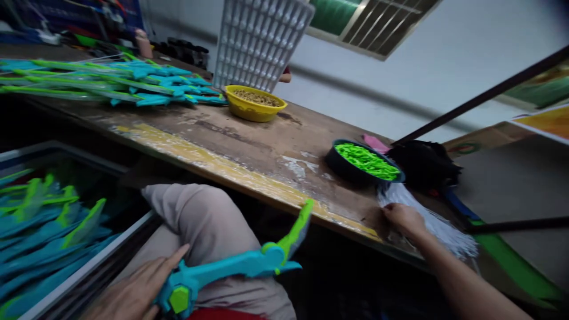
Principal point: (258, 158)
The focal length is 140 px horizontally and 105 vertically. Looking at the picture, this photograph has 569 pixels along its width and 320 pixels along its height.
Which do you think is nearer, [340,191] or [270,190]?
[270,190]

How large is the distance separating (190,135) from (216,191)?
0.272 metres

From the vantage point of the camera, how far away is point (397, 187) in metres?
0.538

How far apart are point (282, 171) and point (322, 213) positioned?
7.42 inches

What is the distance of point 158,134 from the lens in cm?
42.8

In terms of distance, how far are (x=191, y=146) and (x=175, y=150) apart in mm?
48

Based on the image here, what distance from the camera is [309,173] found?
493mm

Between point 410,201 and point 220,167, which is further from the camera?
point 410,201

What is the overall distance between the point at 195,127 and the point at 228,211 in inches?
15.87

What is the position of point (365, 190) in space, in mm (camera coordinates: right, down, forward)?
(397, 156, 515)

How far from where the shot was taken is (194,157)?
398 millimetres

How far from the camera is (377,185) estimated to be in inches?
22.07

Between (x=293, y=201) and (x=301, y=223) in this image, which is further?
(x=293, y=201)

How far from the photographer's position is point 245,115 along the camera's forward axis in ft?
2.140

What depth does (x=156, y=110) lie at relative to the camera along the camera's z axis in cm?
52.1

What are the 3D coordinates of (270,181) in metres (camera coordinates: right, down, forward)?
(0.032, 0.088, 0.405)

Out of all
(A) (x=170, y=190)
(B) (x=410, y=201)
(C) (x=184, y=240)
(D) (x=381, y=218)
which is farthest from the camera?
(B) (x=410, y=201)

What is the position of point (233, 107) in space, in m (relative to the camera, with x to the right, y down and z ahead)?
(-0.120, -0.322, 0.648)

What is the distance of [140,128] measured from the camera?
1.400ft

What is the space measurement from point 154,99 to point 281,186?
1.882 ft

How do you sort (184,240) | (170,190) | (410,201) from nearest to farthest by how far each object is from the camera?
1. (184,240)
2. (170,190)
3. (410,201)

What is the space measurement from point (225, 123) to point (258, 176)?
367 mm

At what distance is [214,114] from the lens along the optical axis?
636 mm
